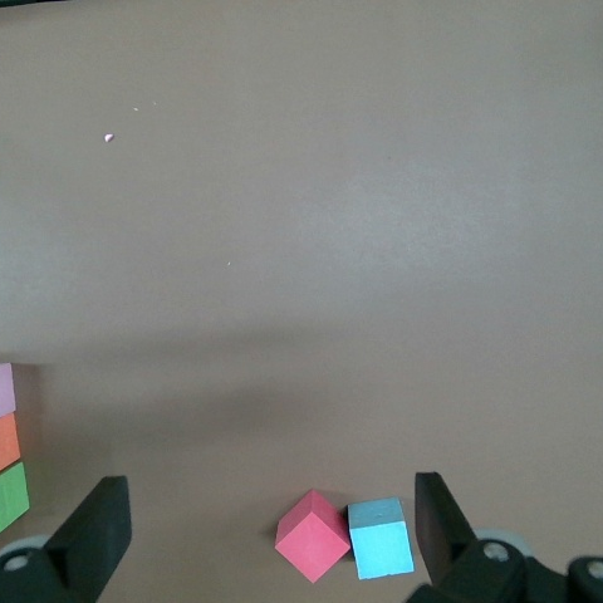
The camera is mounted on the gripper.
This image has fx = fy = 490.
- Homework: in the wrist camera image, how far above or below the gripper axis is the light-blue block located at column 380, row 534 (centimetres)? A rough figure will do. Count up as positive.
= -23
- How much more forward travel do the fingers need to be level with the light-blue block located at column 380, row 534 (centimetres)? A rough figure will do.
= 34
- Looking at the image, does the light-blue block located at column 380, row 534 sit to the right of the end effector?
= yes
